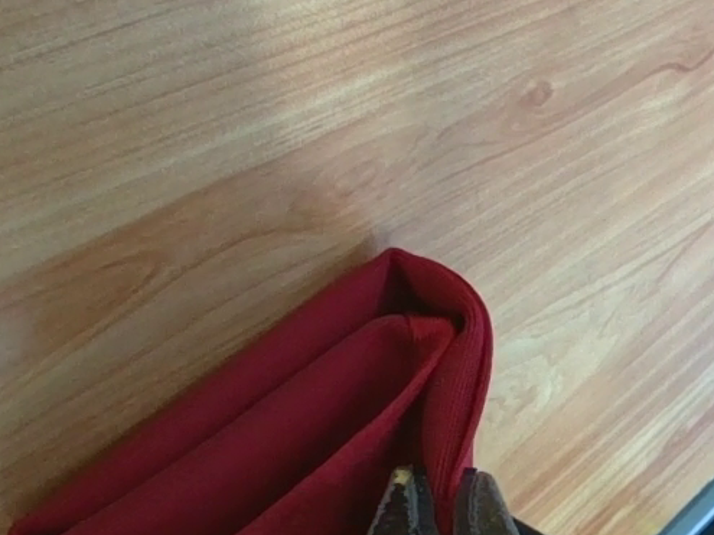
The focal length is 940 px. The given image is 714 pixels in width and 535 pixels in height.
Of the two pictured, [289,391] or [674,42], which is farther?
[674,42]

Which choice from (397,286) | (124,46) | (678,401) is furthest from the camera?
(678,401)

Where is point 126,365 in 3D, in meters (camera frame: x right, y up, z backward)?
(-0.033, -0.015, -0.139)

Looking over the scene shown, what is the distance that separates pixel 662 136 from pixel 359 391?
10.9cm

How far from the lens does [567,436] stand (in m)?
0.273

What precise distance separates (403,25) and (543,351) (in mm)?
111

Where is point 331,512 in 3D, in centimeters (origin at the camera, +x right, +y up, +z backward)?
(-0.4, -4.2, -15.7)

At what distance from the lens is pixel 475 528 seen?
10.9cm

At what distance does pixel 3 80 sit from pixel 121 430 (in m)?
0.058

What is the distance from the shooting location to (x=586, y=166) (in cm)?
20.5

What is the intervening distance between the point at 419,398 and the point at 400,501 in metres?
0.041

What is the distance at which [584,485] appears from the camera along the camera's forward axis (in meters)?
0.306

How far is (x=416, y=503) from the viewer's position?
0.404ft

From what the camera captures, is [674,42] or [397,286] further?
[674,42]

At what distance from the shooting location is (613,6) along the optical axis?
184 mm

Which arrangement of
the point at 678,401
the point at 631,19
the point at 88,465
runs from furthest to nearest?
the point at 678,401, the point at 631,19, the point at 88,465

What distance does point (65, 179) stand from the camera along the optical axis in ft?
0.390

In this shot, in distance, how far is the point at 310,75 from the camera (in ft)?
0.456

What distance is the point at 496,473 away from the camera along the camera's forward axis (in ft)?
0.819

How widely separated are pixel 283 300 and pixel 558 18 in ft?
0.237

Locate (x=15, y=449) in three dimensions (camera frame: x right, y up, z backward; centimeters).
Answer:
(-4.7, -2.5, -13.2)

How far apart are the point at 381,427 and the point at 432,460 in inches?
0.41

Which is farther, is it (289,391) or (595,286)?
(595,286)
